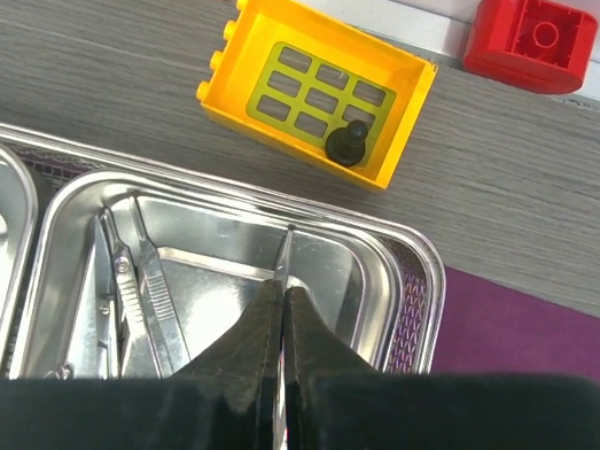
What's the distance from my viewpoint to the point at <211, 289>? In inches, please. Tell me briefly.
The depth of the point at <211, 289> is 10.2 inches.
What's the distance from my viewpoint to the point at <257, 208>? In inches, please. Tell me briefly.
The depth of the point at <257, 208> is 7.9 inches.
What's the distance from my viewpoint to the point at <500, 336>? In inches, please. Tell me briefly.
The depth of the point at <500, 336> is 10.7 inches.
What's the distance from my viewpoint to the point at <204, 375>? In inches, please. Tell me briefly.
The depth of the point at <204, 375> is 3.1 inches.
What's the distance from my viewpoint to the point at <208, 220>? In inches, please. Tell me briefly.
The depth of the point at <208, 220> is 10.1 inches.
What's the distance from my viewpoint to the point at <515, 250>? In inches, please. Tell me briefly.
The depth of the point at <515, 250> is 10.8 inches.
